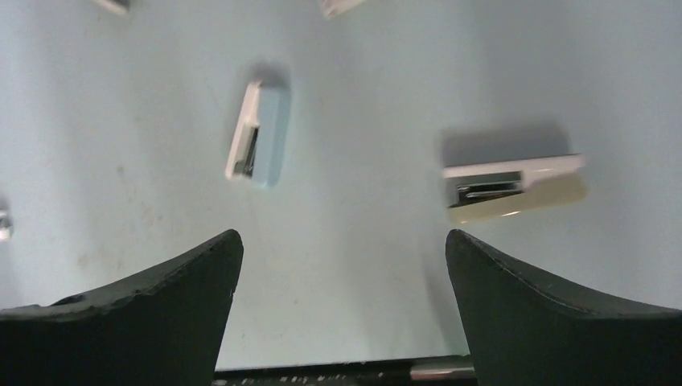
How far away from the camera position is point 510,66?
0.962 ft

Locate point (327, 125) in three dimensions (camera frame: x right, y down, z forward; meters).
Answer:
(-0.016, -0.068, 0.347)

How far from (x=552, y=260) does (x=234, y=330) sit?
34.4cm

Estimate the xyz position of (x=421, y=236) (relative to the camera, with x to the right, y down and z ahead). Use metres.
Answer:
(0.074, 0.041, 0.330)

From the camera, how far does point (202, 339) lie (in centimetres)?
10.7

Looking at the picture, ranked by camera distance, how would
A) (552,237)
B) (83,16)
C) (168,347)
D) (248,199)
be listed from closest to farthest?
(168,347) → (552,237) → (248,199) → (83,16)

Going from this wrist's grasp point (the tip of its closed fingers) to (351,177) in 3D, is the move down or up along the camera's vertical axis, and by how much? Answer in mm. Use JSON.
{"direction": "up", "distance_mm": 34}

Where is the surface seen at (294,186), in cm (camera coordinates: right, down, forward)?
(-5.2, -0.7, 36.5)

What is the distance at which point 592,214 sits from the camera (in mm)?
285

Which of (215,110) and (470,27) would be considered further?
(215,110)

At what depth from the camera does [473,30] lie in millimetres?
299

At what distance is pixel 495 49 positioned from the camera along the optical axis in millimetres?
296

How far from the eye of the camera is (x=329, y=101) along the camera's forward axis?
344 millimetres

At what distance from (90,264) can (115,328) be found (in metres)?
0.51

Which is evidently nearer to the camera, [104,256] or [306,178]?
[306,178]

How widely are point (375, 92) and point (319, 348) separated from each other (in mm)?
273

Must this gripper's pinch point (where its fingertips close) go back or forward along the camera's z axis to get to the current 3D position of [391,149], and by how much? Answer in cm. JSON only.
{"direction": "forward", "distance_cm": 18.1}

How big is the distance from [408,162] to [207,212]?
0.24 meters

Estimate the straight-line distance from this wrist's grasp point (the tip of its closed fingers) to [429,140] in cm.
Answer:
19.9

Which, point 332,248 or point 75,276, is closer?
point 332,248

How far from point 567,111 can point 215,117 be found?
0.34 metres

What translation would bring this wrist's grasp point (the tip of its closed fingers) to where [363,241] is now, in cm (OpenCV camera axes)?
(2.1, 3.0, 19.8)

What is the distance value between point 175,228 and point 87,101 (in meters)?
0.21

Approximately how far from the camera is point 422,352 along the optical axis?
34.0 cm

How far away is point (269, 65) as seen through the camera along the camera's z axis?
0.36 meters

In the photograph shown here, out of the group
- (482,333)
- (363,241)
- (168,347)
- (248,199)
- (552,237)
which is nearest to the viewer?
(168,347)

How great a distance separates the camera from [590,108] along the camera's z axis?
0.914 feet
